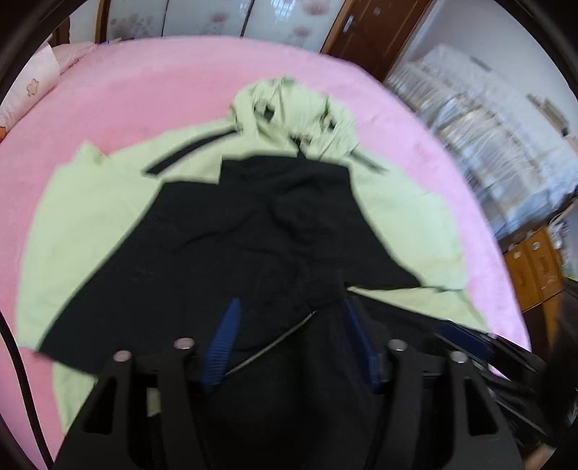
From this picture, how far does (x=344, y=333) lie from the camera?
0.19 m

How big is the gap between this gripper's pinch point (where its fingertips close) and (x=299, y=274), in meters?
0.07

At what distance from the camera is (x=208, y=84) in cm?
37.8

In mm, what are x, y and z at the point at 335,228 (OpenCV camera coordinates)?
(52, -19, 238)

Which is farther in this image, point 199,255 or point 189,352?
point 199,255

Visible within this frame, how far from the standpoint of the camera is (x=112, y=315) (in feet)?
0.41

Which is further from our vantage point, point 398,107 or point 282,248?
point 398,107

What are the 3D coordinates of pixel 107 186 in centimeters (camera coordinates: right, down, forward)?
(-19.7, -6.5, 17.7)

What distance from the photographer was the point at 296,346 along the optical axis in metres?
0.17

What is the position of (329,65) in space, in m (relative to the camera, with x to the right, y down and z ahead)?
(0.212, -0.912, 0.836)

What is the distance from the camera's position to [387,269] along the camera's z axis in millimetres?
242

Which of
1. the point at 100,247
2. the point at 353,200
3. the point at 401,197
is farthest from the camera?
the point at 401,197

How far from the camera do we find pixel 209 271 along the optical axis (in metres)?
0.18

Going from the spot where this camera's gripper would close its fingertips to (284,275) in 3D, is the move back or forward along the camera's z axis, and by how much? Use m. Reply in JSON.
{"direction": "forward", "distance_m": 0.067}

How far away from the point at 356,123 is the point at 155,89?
1.533ft

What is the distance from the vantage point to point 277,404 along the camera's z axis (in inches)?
5.37

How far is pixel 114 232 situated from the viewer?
15.5cm

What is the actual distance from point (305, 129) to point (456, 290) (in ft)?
1.17

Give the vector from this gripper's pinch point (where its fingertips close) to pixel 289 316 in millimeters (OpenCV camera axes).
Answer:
(2, 25, 49)

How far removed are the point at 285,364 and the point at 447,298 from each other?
24.9 cm

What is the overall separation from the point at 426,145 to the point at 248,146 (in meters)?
0.61

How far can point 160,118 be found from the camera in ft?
0.91

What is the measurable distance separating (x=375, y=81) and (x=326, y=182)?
114.3 centimetres

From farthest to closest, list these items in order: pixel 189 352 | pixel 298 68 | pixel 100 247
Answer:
pixel 298 68 → pixel 100 247 → pixel 189 352

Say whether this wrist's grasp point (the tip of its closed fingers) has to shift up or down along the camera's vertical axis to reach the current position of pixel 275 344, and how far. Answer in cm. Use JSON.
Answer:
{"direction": "down", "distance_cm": 4.3}

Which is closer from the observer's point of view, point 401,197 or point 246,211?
point 246,211

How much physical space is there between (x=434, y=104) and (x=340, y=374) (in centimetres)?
164.4
